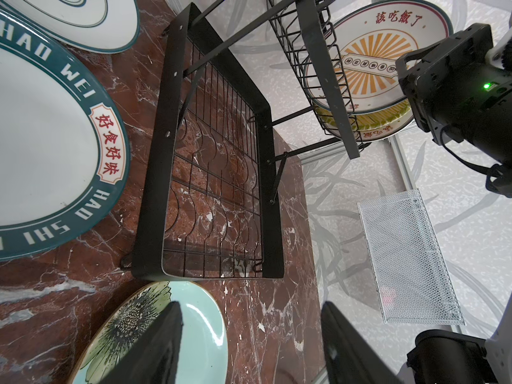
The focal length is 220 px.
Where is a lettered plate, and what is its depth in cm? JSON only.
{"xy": [38, 147], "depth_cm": 19.8}
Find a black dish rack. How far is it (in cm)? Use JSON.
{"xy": [209, 223], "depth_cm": 37.8}
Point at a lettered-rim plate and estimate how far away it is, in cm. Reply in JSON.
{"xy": [11, 244], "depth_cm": 16.1}
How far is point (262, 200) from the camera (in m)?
0.499
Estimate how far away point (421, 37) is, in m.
0.315
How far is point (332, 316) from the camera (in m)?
0.083
